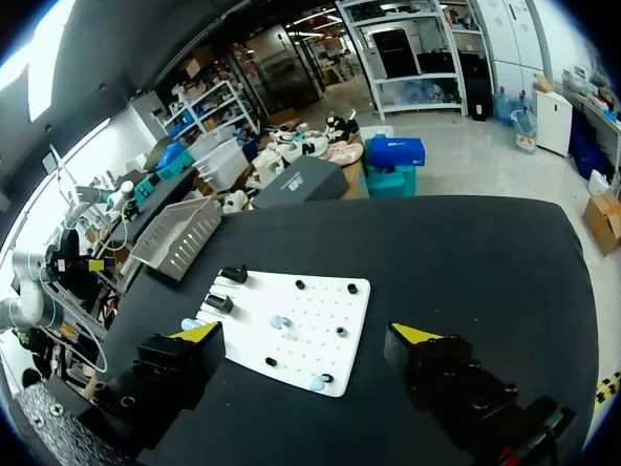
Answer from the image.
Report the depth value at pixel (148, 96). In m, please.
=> approximately 3.28 m
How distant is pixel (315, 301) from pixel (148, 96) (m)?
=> approximately 5.73 m
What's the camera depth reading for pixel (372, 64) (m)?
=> approximately 2.16 m
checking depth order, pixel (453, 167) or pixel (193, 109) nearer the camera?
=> pixel (453, 167)
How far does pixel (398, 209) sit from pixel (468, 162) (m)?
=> approximately 1.73 m
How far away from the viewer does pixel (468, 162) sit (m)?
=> approximately 1.48 m
